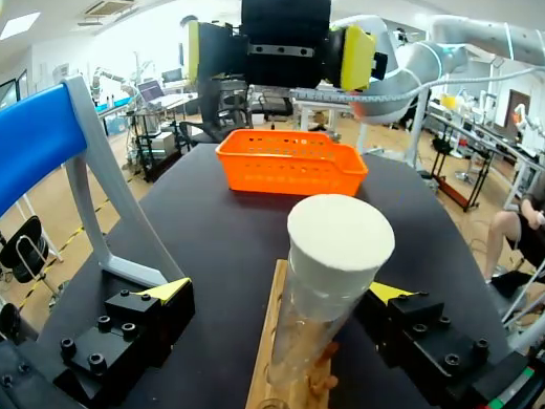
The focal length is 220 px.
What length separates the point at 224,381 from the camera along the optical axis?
0.566 ft

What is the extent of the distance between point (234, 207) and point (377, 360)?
34.3cm

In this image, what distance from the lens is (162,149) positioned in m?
2.24

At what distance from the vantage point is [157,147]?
2245 millimetres

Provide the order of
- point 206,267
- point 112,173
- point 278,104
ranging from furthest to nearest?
point 278,104 → point 206,267 → point 112,173

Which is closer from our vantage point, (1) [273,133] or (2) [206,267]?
(2) [206,267]

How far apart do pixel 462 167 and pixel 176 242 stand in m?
4.04

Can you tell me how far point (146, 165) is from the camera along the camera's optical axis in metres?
2.15

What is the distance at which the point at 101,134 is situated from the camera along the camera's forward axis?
0.14 metres

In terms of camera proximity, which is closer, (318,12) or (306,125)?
(318,12)

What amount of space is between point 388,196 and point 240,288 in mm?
369

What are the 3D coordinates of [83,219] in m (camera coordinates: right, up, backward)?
(-0.238, -0.020, -0.205)

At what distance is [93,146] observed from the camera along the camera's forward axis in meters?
0.14

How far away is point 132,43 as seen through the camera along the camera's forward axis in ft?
11.51

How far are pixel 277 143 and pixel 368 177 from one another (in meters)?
0.24

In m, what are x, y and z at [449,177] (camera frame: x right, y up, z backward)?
(2.359, 0.345, -2.275)

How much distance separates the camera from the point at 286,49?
0.13 metres
